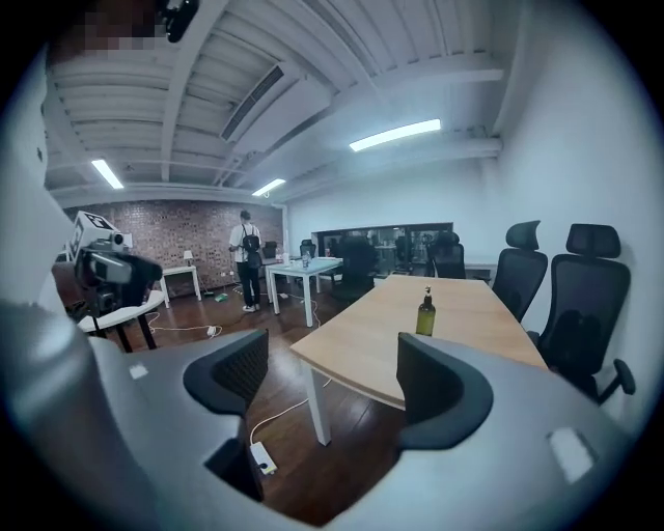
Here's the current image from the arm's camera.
Question: Let me know the depth of the bottle at column 425, row 312. Use a full sentence.
Answer: In camera coordinates, the bottle at column 425, row 312 has a depth of 0.39 m.

Question: I need the actual distance from the bottle at column 425, row 312 to the surface at column 421, row 177, not the on-screen one. Use a full sentence.
Answer: The bottle at column 425, row 312 and the surface at column 421, row 177 sit about 2.55 m from each other.

Question: From the camera's point of view, which is nearer: the surface at column 252, row 134 or the surface at column 421, row 177? Use a full sentence.
Answer: Of the surface at column 421, row 177 and the surface at column 252, row 134, the one nearer the lens is the surface at column 252, row 134.

